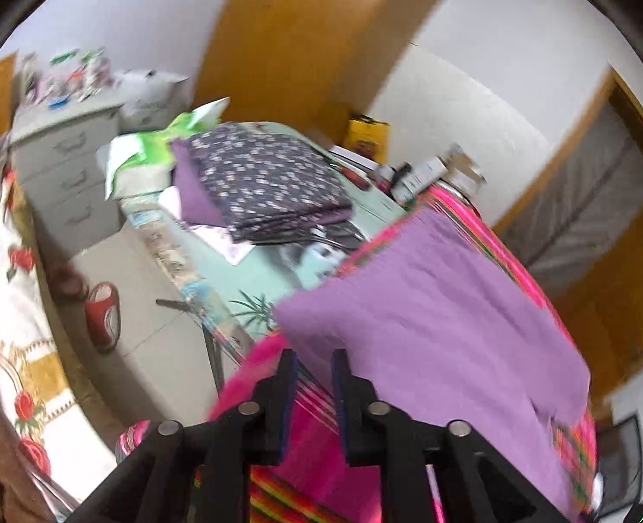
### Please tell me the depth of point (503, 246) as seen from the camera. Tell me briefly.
Somewhere near 59.6 centimetres.

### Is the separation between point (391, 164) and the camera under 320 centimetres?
Yes.

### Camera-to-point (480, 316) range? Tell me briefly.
Roughly 25.4 centimetres from the viewpoint.

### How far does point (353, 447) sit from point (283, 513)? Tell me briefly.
They're about 7.6 centimetres apart.

